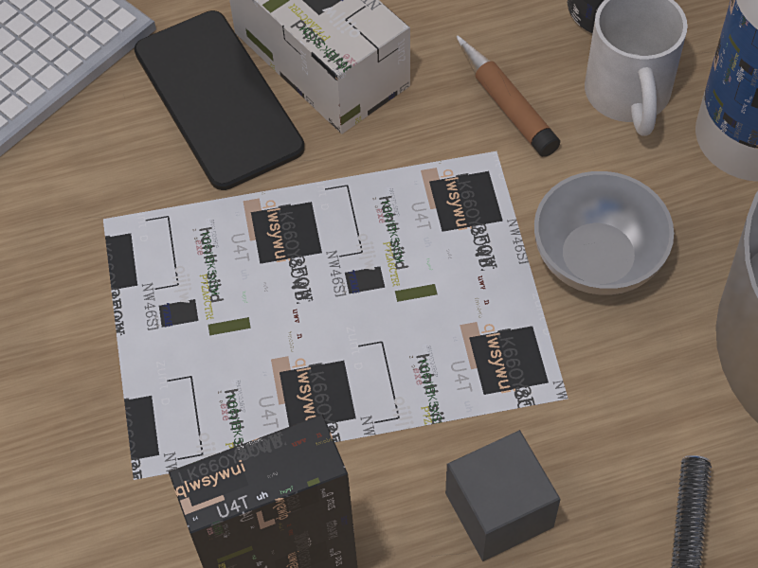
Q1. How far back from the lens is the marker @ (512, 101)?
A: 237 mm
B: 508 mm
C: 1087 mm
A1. C

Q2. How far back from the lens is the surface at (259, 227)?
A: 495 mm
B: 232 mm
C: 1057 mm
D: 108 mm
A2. C

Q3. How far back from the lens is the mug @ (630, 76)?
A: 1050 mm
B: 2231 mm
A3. A

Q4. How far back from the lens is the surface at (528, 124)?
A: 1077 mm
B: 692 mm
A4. A

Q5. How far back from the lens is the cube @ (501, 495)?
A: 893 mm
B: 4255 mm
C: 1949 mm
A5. A

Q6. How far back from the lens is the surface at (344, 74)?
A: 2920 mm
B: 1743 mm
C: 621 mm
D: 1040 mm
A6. D

